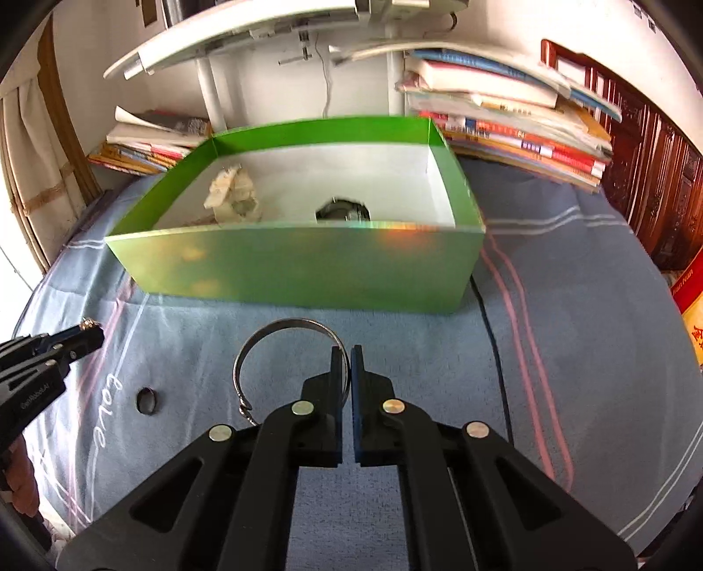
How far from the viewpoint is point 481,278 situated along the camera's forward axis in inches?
7.45

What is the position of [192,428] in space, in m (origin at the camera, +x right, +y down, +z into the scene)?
(-0.099, 0.091, 0.134)

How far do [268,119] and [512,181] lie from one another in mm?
488

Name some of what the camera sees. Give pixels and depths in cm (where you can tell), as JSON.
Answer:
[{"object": "green box", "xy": [303, 268], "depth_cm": 15.4}, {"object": "silver bangle", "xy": [281, 327]}]

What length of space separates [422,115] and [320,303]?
276 millimetres

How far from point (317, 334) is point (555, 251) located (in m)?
0.23

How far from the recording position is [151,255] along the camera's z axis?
162mm

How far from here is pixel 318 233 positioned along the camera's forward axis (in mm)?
131

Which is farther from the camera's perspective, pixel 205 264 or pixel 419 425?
pixel 205 264

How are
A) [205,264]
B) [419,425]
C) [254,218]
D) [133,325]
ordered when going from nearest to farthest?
[419,425], [205,264], [133,325], [254,218]

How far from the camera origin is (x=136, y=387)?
5.92 inches

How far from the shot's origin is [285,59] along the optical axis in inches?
14.95

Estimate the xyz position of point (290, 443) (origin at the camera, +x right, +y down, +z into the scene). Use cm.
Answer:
(-1.5, 4.2, 6.2)

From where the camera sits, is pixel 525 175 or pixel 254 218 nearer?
pixel 254 218

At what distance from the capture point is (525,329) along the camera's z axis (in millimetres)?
158

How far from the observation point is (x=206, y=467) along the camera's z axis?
0.05 meters

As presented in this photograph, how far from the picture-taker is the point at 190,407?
143mm

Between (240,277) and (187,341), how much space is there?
0.07 meters
